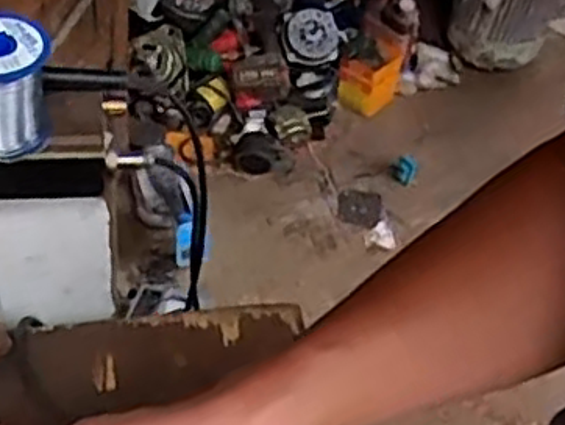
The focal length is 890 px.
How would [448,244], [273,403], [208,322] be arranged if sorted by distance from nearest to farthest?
[273,403]
[448,244]
[208,322]

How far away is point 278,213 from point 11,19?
108.7 cm

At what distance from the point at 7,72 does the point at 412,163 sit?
1.184 m

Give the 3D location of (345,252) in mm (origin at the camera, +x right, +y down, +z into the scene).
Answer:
(105, 66, 1548)

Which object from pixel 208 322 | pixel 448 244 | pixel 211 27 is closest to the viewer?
pixel 448 244

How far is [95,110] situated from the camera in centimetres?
56.2

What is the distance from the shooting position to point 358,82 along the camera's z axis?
5.243 ft

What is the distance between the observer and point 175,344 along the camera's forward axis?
605mm

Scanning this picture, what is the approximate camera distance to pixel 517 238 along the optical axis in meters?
0.428

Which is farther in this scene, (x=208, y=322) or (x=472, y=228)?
(x=208, y=322)

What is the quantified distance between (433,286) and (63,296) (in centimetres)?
30.1

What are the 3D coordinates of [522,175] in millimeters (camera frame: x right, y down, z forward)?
(114, -18, 442)

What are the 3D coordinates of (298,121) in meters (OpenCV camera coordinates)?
(0.029, -0.163, 1.596)

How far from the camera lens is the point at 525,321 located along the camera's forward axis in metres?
0.426

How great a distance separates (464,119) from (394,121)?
123 mm

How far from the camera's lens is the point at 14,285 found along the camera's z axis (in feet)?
2.004

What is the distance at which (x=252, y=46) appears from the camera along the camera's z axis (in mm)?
1595

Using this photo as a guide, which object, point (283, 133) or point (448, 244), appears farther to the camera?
point (283, 133)

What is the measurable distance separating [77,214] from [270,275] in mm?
957

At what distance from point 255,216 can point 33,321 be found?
967 mm

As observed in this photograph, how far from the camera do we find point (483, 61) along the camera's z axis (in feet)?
5.488

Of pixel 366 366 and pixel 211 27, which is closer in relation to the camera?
pixel 366 366

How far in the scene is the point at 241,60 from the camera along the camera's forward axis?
5.256 feet
